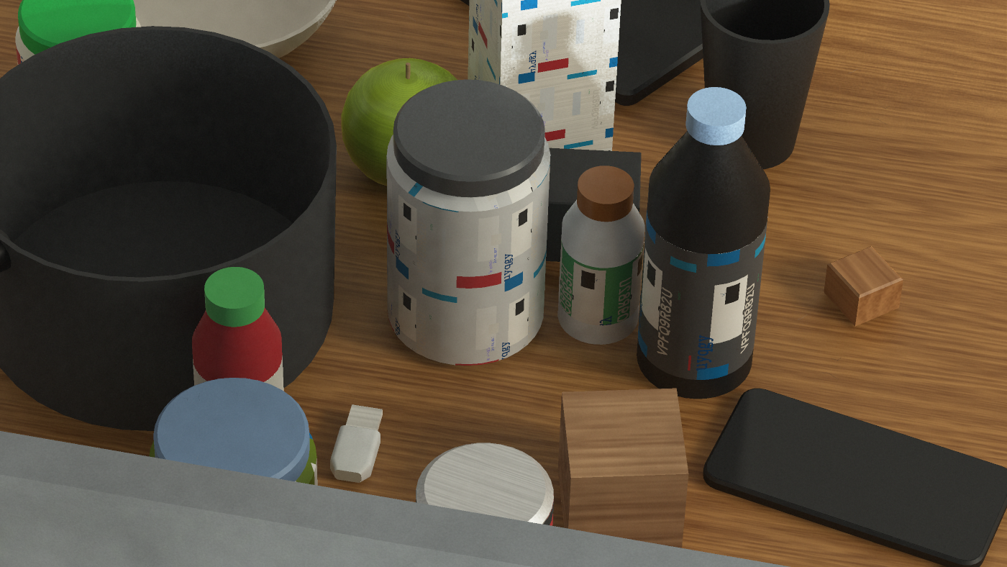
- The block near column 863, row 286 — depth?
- about 1.84 m
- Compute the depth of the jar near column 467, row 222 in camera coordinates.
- about 1.74 m
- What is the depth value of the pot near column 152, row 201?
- about 1.90 m
